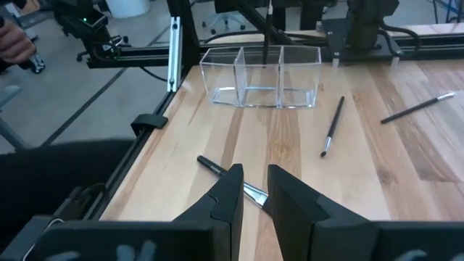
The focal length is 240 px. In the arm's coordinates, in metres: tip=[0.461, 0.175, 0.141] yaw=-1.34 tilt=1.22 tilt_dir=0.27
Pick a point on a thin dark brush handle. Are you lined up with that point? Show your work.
Thin dark brush handle: at (206, 162)
Where the gripper would land if lowered vertically: below the image
Offset right in the image ~ -0.058 m
Offset up in the image ~ 0.137 m
Image right, in the arm's axes = (cos(yaw), sin(yaw)) = (cos(-1.34), sin(-1.34)) = (0.229, -0.973)
Image up, in the arm's axes = (-sin(yaw), cos(yaw)) = (0.973, 0.229)
Move = offset right * image right + offset up * image up = -0.058 * (0.229, -0.973) + 0.137 * (0.973, 0.229) = (0.120, 0.088) m
Goal = tip + move = (0.461, 0.175) + (0.120, 0.088) = (0.581, 0.263) m
Length of the move = sqrt(0.120**2 + 0.088**2) = 0.149 m
Lined up (within 0.02 m)? 0.149 >= 0.02, so no
